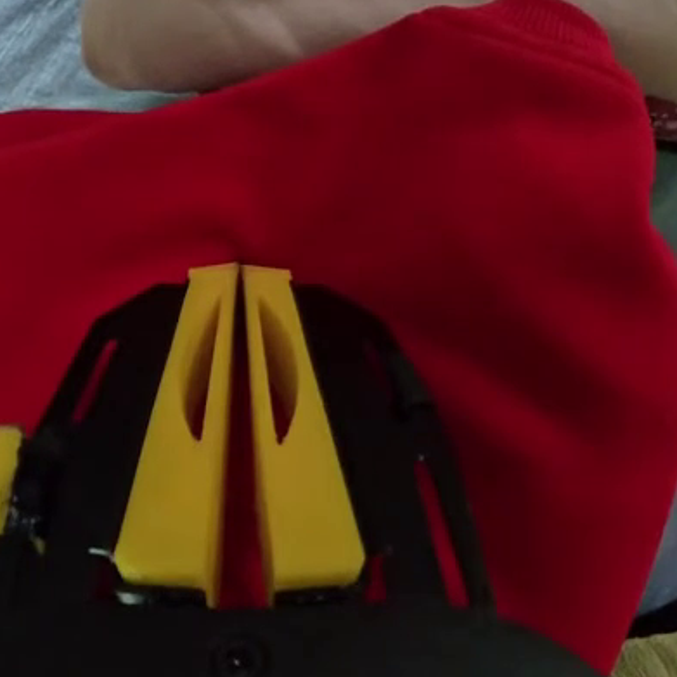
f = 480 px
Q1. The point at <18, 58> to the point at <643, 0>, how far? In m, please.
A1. approx 0.422 m

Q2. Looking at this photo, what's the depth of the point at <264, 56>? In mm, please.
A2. 170 mm, roughly.

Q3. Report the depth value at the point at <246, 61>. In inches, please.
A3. Roughly 6.8 in from the viewpoint.

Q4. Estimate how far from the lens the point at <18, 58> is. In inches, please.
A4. Estimated at 11.2 in.

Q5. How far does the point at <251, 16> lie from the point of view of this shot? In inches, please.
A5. I'd say 6.4 in.

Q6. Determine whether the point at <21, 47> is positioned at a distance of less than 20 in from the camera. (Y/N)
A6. Y

